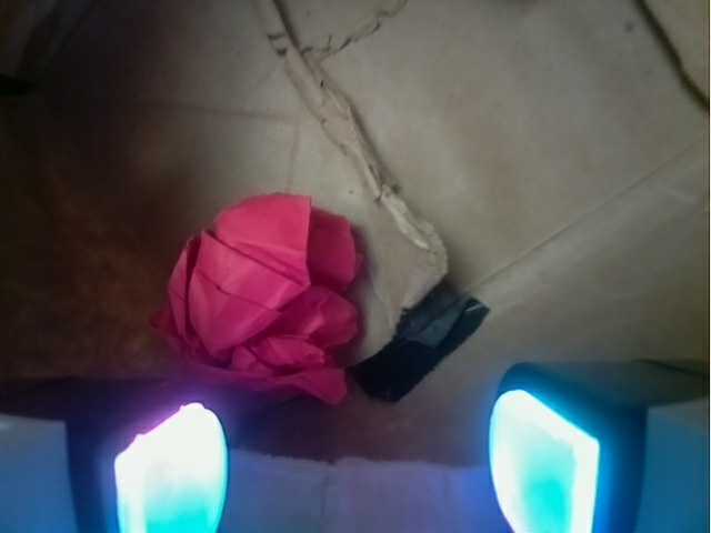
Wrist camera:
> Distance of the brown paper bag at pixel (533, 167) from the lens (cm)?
I'd say 12.7 centimetres.
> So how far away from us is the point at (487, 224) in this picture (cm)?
It's 13.3 centimetres away.
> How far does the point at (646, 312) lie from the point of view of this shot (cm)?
The depth is 12.4 centimetres.
